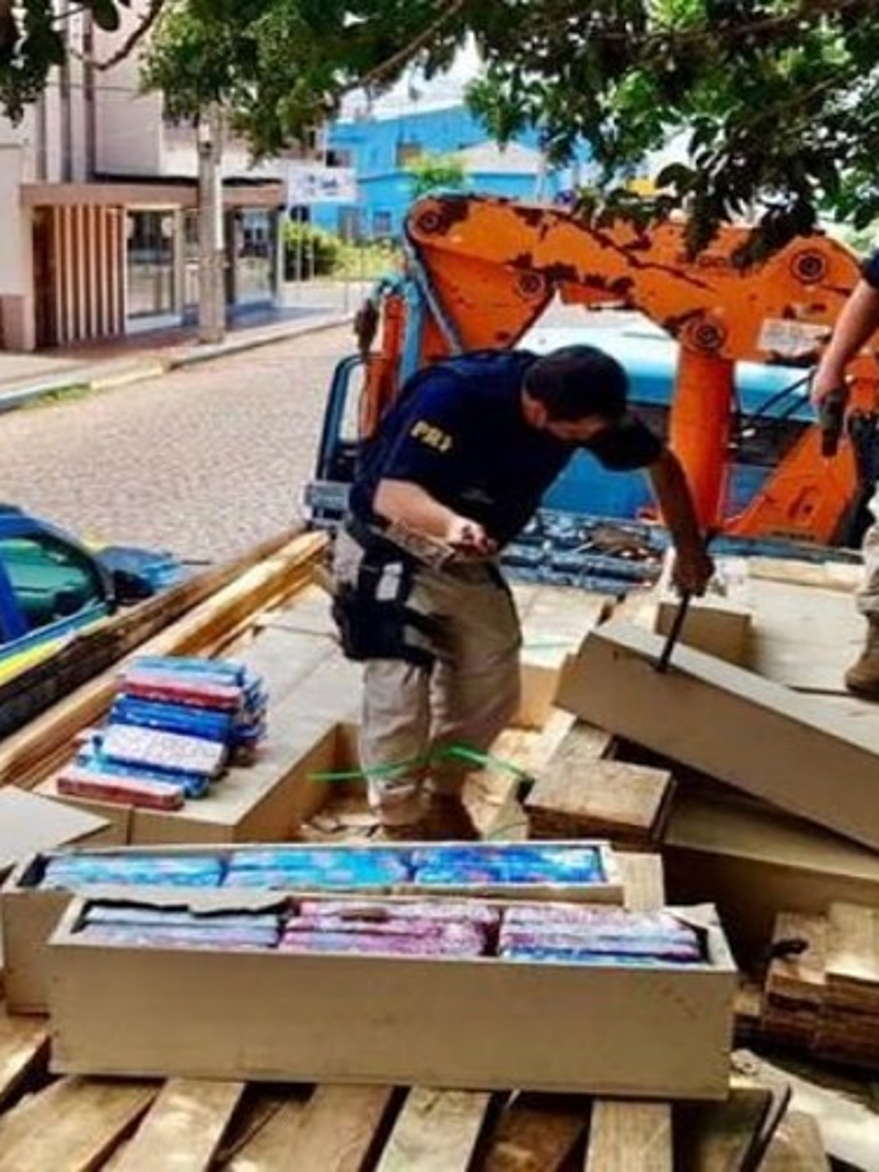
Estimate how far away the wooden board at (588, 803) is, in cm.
378.3
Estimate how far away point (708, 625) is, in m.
5.078
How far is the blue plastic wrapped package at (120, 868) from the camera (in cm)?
330.9
